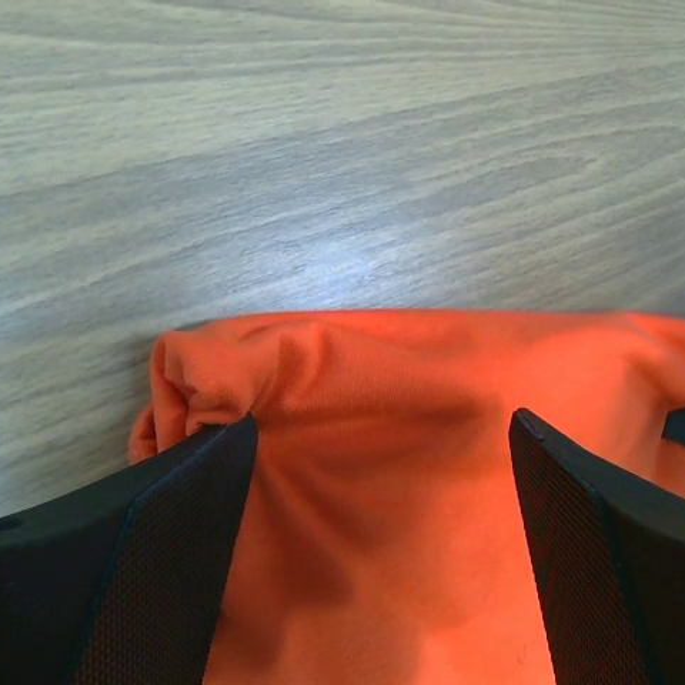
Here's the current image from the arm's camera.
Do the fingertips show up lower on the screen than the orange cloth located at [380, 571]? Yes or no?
no

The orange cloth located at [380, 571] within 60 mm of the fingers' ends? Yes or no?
yes

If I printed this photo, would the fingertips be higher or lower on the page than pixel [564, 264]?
lower

